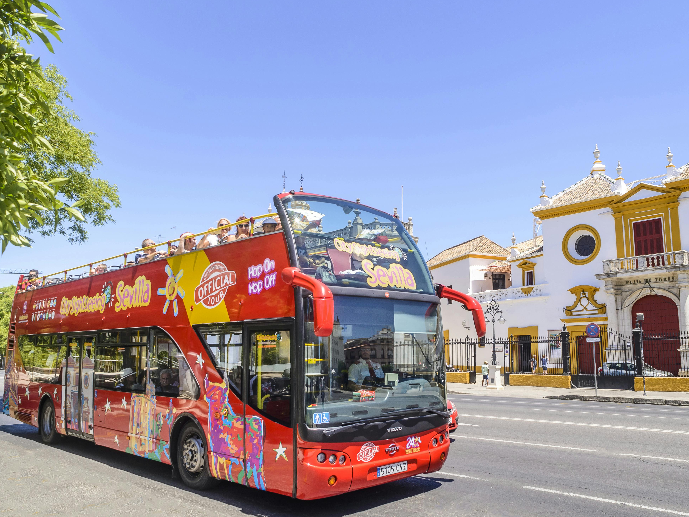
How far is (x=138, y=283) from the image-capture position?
9.47 m

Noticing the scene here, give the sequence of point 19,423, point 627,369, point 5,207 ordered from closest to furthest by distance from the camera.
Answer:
point 5,207 < point 19,423 < point 627,369

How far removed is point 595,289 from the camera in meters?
33.6

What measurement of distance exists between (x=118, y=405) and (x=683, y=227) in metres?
32.4

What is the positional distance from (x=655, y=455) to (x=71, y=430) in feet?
35.2

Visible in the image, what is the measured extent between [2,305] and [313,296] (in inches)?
3150

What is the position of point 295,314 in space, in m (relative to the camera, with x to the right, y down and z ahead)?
(-0.54, 0.63, 6.22)

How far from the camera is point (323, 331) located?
5271 mm

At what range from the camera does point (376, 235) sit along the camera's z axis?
23.9 ft

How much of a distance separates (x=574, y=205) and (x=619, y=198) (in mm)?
2940

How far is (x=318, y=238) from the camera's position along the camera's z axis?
21.9ft

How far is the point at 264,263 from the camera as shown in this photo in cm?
688

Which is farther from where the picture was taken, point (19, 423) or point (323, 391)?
point (19, 423)

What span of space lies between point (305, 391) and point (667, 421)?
471 inches

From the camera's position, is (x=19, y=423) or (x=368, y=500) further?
(x=19, y=423)

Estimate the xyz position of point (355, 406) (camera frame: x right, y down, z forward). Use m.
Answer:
(0.13, 1.66, 6.17)

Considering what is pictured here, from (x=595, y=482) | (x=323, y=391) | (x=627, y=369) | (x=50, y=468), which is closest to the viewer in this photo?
(x=323, y=391)

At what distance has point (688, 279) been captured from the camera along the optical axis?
97.9ft

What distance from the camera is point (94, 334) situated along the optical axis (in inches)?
411

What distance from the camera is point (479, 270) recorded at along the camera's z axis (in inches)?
1716

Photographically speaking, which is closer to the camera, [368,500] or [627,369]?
[368,500]

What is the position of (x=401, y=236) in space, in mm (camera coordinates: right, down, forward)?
(791, -299, 7583)

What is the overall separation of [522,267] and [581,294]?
5853 millimetres
